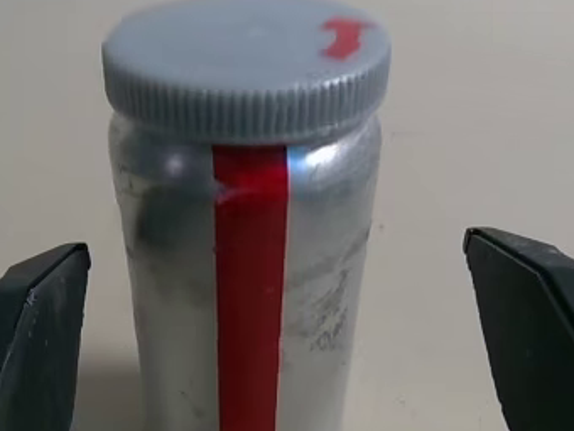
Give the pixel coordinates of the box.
The camera can't see the box from here.
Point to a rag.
I don't see the rag anywhere in the frame.
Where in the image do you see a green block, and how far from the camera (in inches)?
I can't tell, because I don't see any green block.
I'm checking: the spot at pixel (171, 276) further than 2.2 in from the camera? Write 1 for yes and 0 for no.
1
